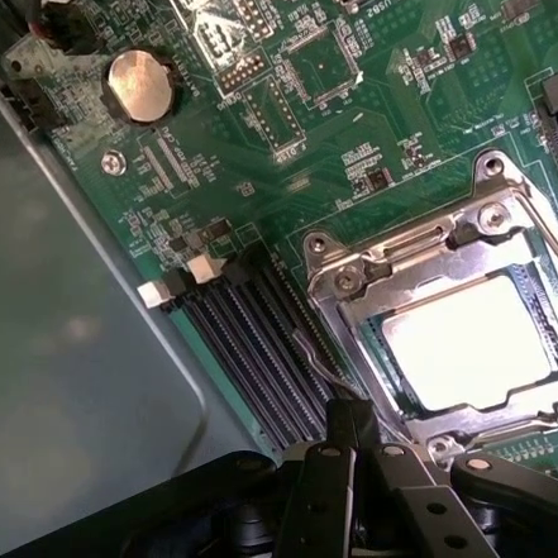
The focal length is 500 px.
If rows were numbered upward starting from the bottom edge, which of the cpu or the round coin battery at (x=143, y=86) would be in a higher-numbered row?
the round coin battery
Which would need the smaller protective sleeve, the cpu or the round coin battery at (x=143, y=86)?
the round coin battery
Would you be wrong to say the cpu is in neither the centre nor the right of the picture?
yes
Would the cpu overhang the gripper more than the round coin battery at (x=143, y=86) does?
yes
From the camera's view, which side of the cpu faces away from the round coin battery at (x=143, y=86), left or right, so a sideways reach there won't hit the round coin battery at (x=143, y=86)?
right
